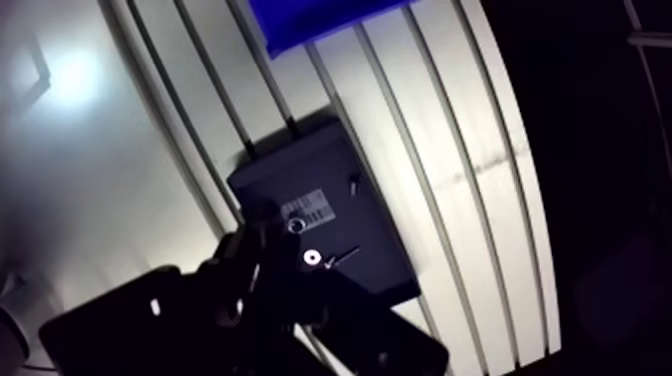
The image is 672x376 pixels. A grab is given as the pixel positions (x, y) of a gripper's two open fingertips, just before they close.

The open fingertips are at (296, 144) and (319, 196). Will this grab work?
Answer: No

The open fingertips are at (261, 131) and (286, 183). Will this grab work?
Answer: Yes

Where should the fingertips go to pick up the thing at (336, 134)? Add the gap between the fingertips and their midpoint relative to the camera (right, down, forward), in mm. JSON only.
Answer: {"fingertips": [[274, 136], [291, 169]], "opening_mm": 38, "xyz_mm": [-48, -45, 375]}

